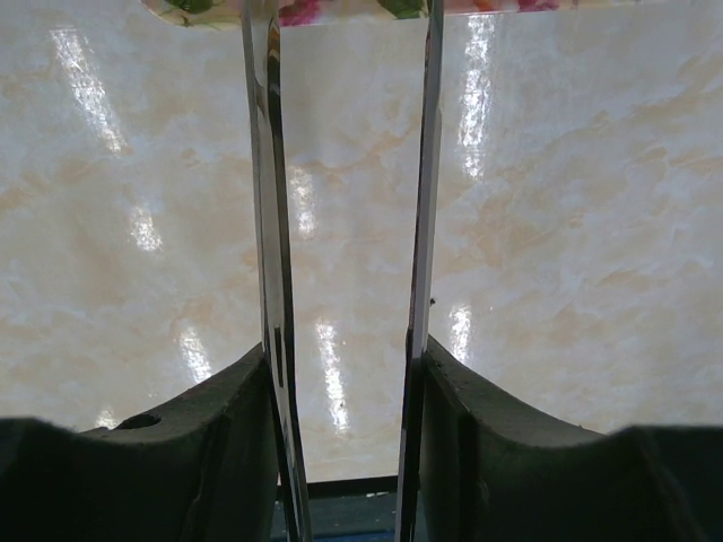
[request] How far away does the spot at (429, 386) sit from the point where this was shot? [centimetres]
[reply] ~10.0 centimetres.
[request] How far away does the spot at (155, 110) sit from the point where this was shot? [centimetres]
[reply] ~18.5 centimetres.
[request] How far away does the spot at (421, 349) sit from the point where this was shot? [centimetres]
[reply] ~11.7 centimetres.
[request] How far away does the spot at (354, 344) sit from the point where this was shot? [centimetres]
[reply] ~26.6 centimetres.
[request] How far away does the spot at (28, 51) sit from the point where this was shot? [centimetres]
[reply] ~17.0 centimetres.
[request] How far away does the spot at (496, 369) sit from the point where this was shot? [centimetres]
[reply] ~28.5 centimetres.
